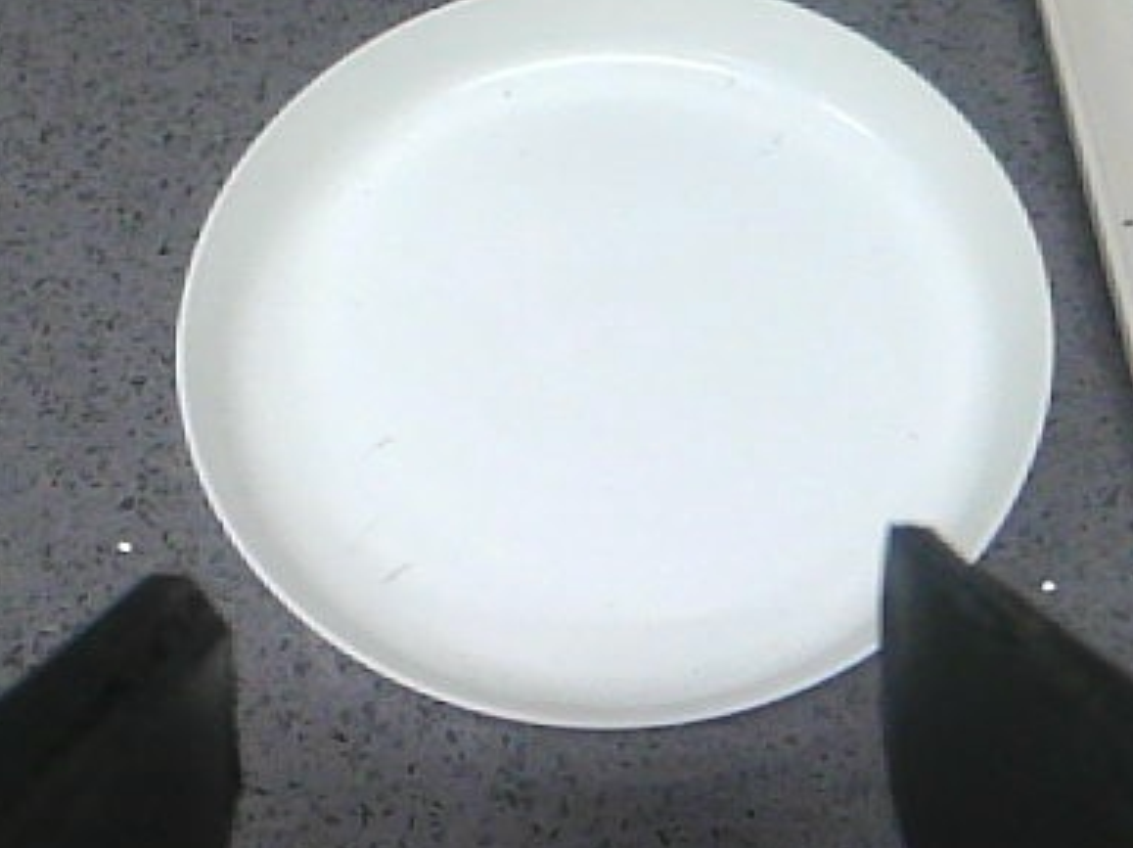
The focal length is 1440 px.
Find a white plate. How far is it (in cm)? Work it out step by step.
Location: (617, 294)
Endpoints: (177, 352), (1049, 352)
Size in the image = 1049 − 177 = 872 px
Actual size ≈ 18.3 cm
Depth = focal length × actual size / size in the image = 1440 × 18.3 / 872 = 30.2 cm
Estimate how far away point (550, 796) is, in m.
0.274
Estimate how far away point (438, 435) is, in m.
0.314
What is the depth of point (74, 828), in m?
0.085
